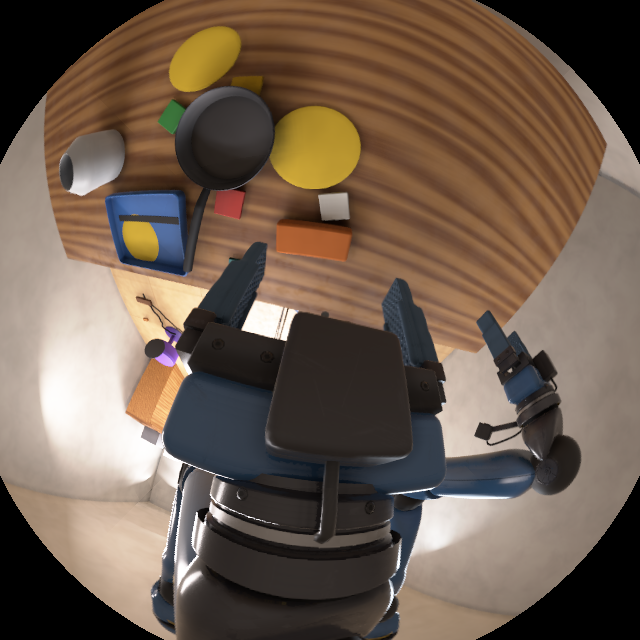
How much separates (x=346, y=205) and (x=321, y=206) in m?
0.041

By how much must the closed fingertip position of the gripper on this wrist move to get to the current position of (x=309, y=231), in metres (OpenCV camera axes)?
(-0.024, -0.114, 0.182)

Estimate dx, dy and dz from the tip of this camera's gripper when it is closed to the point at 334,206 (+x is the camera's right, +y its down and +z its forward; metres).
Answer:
(0.017, -0.154, 0.165)

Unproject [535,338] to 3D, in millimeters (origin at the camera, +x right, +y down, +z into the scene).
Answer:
(1403, 120, 888)

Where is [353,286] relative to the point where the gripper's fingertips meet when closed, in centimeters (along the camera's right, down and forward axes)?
(6.4, -3.7, 28.8)

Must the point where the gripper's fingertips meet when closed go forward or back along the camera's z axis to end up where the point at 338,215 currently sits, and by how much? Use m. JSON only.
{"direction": "forward", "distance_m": 0.176}

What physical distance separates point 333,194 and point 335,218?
43mm

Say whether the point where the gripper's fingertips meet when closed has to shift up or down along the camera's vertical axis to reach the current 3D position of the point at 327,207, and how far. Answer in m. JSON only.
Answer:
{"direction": "up", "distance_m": 0.153}

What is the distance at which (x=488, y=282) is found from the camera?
384 millimetres

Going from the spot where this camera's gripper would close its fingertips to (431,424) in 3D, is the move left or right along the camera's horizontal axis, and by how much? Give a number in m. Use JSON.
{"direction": "right", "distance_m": 0.033}

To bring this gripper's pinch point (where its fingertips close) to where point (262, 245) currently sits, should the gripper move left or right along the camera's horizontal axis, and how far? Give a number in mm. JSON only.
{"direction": "left", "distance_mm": 46}

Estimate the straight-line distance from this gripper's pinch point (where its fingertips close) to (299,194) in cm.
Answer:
24.2

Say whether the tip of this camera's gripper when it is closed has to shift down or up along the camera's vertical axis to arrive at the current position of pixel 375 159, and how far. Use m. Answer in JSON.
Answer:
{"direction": "up", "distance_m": 0.215}

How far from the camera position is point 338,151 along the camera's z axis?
254 millimetres

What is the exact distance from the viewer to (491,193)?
251 millimetres

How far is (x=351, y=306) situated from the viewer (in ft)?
1.582

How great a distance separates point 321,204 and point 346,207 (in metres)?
0.041

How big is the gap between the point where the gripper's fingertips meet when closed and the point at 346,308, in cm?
33.8

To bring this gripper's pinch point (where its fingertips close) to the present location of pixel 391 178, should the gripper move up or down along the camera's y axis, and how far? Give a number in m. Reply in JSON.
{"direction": "up", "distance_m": 0.193}

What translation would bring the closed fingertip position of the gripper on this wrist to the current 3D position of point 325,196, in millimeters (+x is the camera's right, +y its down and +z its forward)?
(2, -167, 154)
